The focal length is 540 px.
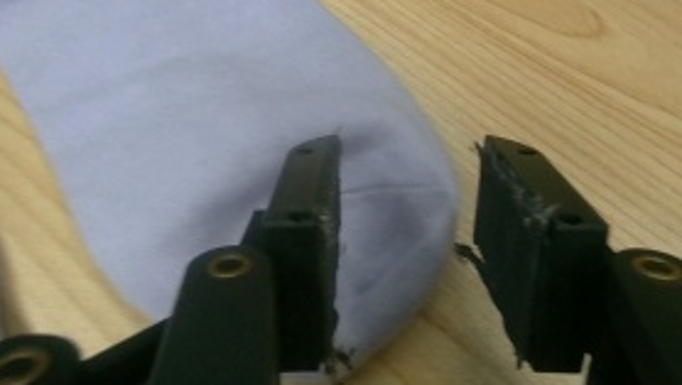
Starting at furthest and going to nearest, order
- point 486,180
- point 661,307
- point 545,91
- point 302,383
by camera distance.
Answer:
point 545,91
point 302,383
point 486,180
point 661,307

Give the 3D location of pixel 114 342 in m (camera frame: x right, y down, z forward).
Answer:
(-0.050, 0.033, 0.120)

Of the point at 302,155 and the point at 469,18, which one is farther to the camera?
the point at 469,18

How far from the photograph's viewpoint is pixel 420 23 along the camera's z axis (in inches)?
5.90

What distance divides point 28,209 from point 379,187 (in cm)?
8.6

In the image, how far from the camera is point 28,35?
14.8cm

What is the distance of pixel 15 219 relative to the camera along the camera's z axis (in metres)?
0.132

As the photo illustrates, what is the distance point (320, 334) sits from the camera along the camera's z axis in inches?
3.01

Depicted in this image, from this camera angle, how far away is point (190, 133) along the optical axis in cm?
12.3

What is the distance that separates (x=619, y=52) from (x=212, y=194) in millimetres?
119

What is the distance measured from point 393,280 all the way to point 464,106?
58 millimetres

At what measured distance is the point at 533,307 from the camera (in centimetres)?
7.3

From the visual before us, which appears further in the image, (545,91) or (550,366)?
(545,91)

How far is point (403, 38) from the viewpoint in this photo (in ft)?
0.486

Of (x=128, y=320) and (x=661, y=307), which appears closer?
(x=661, y=307)

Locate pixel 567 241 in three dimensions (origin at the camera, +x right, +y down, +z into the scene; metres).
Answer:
(0.030, 0.006, 0.070)

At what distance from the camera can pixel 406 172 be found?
115 millimetres

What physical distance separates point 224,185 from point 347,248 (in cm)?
3.0

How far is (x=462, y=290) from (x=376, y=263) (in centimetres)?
2.2

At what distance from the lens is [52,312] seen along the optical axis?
0.409 feet

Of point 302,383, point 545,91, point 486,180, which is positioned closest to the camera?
point 486,180

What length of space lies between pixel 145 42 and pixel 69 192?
0.046m

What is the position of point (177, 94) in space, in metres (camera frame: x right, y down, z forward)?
(-0.041, -0.025, 0.133)
